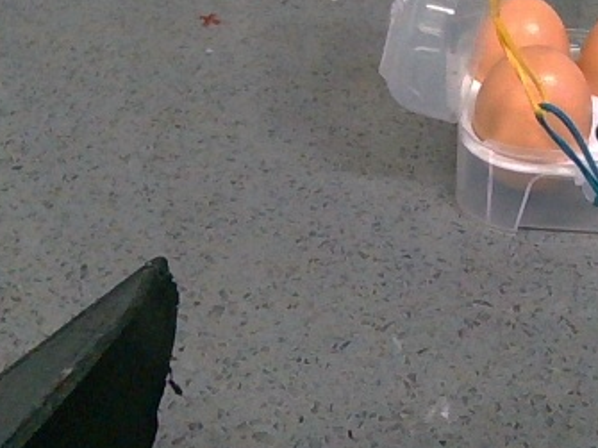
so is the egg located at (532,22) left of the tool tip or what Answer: No.
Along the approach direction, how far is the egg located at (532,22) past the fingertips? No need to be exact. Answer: 19 centimeters.
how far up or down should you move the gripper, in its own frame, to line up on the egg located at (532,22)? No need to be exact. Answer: 3 centimeters down.
